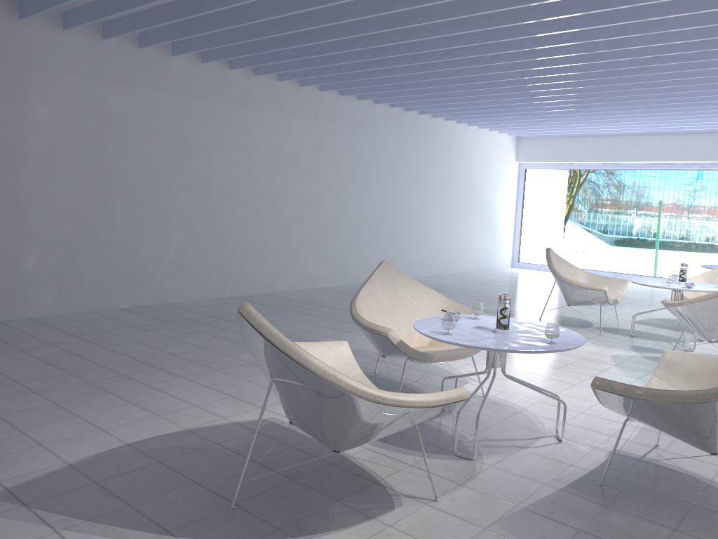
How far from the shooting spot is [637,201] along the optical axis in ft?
39.4

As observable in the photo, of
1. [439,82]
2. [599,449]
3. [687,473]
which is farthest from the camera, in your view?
[439,82]

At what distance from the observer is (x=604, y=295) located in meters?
5.73

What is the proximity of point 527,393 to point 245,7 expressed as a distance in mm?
3515

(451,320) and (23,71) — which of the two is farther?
(23,71)

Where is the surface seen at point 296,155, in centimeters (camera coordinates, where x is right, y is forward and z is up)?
(-75, 749, 137)

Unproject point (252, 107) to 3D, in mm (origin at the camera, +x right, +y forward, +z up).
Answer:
(-1187, 6903, 1794)

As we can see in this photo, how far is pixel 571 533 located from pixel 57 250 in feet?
15.9

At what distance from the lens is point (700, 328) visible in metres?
4.64

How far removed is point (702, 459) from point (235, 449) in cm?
219

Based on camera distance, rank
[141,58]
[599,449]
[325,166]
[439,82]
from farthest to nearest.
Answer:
[325,166] > [439,82] > [141,58] > [599,449]

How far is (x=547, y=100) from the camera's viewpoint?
299 inches

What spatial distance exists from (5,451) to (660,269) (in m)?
11.7

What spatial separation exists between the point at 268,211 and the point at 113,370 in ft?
11.8

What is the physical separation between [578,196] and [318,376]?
11808 millimetres

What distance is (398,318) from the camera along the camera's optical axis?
12.8ft

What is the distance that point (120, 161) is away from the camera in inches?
229

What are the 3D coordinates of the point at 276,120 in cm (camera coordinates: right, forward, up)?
(-95, 719, 172)

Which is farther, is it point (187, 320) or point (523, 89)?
point (523, 89)

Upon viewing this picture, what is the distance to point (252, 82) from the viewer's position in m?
6.87

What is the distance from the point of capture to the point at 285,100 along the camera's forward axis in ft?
23.8

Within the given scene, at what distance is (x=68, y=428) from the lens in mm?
2939

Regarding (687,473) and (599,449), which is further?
(599,449)
